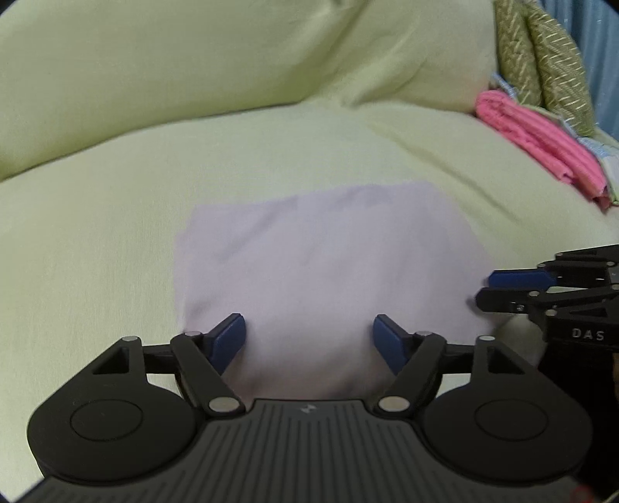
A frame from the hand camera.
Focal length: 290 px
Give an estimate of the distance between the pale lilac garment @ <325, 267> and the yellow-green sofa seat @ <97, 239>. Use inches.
8.5 inches or so.
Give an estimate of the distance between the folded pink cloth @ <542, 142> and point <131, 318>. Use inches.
31.3 inches or so.
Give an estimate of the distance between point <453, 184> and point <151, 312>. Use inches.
15.6 inches or so.
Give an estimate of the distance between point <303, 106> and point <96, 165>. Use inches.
16.3 inches or so.
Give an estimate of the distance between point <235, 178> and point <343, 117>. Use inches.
12.3 inches or so.
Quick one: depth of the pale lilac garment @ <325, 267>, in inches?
The depth is 8.3 inches.
